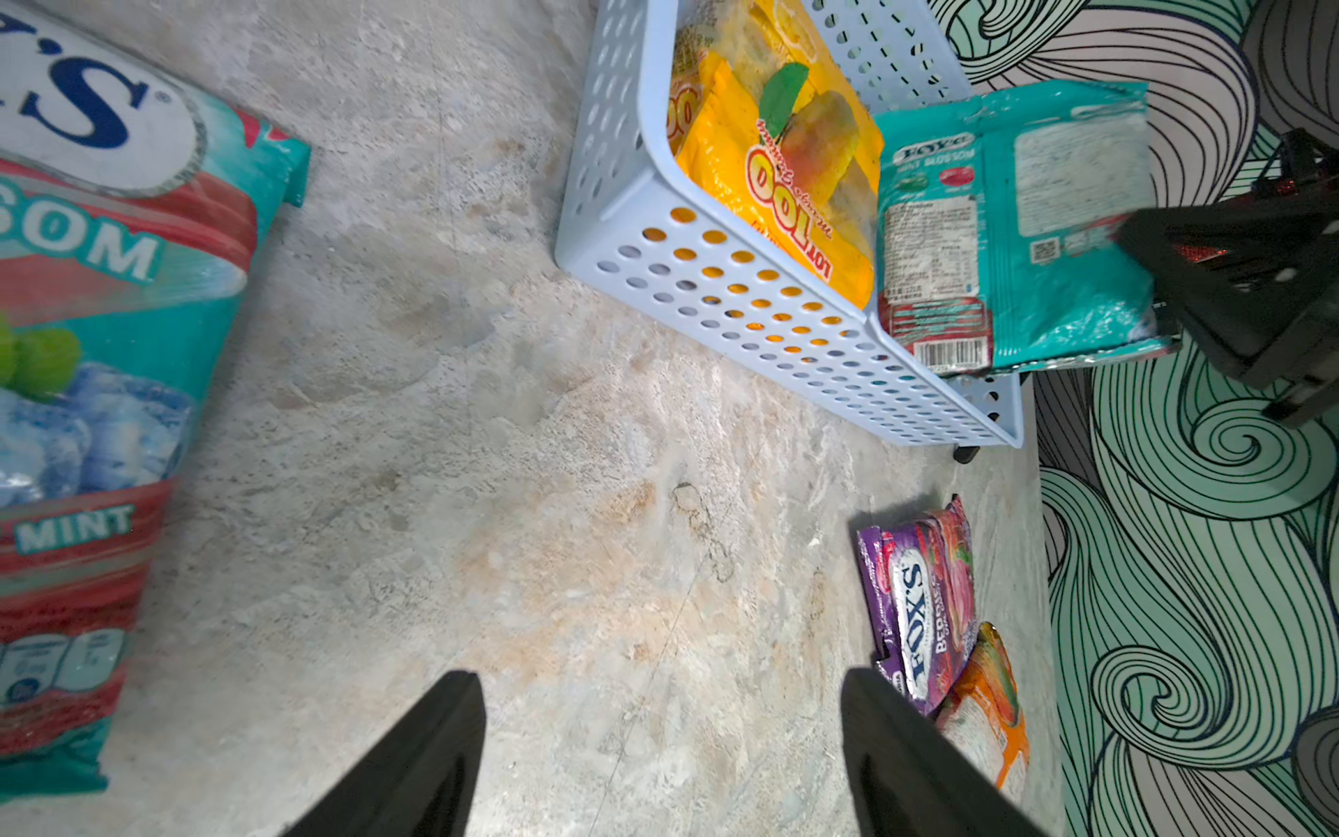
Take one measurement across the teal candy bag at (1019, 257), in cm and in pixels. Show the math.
Real span ≈ 17.1 cm
Opposite edges: (1001, 91), (1031, 368)
Span in the image = √((1031 - 1001)² + (368 - 91)²) = 279 px
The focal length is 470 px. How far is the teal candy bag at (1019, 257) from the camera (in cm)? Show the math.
Distance = focal length · real span / span in the image = 470 · 17.1 / 279 = 28.8 cm
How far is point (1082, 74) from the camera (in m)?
0.458
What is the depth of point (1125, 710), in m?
0.594
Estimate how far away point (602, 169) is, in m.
0.168
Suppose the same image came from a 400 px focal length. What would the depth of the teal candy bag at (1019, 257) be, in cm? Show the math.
Distance = focal length · real span / span in the image = 400 · 17.1 / 279 = 24.5 cm
